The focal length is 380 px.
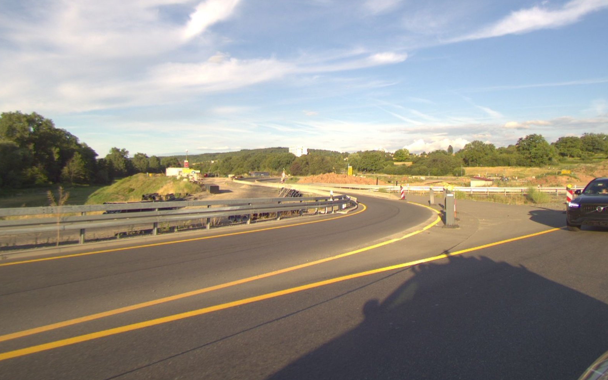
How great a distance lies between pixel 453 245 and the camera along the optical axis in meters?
9.45

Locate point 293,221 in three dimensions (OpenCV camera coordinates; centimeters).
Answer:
(-43, 118, 1512)

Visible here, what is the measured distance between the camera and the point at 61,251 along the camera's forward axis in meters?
8.12

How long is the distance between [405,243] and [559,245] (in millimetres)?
3726

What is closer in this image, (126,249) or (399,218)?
(126,249)

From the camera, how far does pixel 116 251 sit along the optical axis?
27.5 ft

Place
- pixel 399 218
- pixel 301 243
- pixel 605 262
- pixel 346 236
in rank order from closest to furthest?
pixel 605 262 < pixel 301 243 < pixel 346 236 < pixel 399 218

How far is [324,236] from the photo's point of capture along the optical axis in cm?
1103

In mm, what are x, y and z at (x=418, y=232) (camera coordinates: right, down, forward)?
(3553, 1278, 12033)

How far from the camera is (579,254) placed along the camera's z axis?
8.41 meters

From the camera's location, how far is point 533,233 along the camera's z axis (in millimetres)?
11755

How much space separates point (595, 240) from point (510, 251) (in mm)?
3636

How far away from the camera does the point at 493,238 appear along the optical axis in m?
10.8

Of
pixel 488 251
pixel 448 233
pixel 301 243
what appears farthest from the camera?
pixel 448 233

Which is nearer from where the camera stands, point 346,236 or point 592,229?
point 346,236

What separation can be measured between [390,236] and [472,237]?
2274 mm

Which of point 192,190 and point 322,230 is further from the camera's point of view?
point 192,190

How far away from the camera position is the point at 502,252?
8595 millimetres

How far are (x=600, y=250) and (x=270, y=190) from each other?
4813 cm

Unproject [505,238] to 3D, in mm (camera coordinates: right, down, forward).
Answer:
(5673, 1305, 10966)

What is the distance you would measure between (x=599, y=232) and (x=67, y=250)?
14809 mm

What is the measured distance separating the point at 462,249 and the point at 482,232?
3619 mm

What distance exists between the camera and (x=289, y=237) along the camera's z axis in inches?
430
